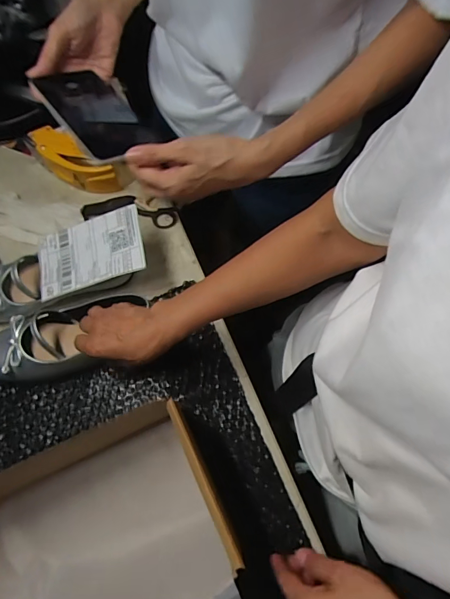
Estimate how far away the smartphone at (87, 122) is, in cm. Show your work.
Edges: (59, 73), (120, 160)
Real size parallel to the image plane ≈ 11.0 cm
Size in the image = √((120 − 59)² + (160 − 73)²) = 106 px
Focal length ≈ 390 px
Depth = focal length × real size / size in the image = 390 × 11.0 / 106 = 40.5 cm
